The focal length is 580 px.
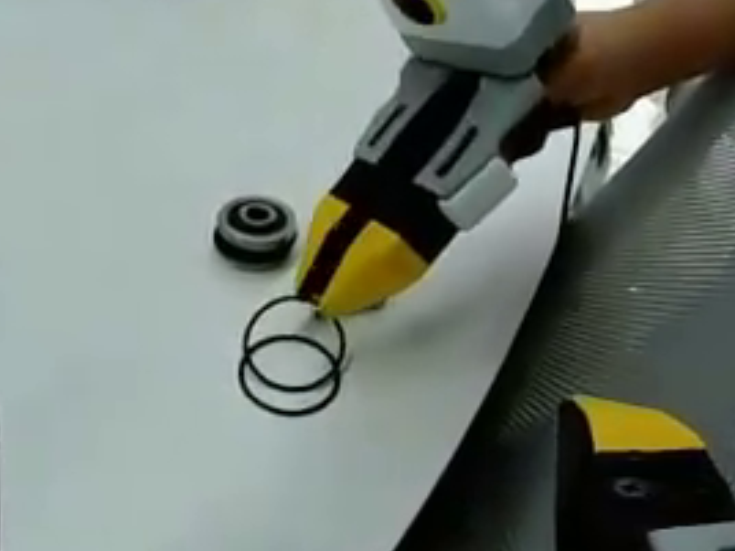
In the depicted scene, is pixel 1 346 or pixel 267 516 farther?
pixel 1 346

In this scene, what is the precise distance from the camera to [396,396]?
25.3 centimetres

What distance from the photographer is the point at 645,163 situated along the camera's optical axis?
0.342 metres

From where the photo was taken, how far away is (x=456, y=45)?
232mm

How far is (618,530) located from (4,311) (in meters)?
0.266

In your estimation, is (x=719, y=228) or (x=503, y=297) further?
(x=503, y=297)

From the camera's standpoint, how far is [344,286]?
0.244 m

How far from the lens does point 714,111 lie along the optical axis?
29.5 cm

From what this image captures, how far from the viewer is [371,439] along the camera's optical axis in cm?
23.5

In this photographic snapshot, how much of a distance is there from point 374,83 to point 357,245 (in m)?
0.310

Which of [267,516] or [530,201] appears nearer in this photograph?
[267,516]

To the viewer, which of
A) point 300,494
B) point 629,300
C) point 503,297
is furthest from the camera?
point 503,297

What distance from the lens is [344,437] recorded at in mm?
233

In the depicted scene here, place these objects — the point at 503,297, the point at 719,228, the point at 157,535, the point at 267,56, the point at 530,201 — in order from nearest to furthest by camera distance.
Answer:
the point at 157,535
the point at 719,228
the point at 503,297
the point at 530,201
the point at 267,56

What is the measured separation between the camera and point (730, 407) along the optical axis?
16.9cm

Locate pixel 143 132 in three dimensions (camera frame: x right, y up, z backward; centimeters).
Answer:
(-15.8, 9.7, -37.9)

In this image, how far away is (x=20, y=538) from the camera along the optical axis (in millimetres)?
166

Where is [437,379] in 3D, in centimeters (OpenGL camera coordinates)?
(3.2, -4.9, -26.4)

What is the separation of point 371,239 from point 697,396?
146 mm

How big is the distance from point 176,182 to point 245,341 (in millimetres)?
135

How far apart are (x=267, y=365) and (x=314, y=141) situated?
207mm

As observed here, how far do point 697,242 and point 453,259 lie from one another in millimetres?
138

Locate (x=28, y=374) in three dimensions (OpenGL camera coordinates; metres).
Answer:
(-0.142, -0.050, -0.219)
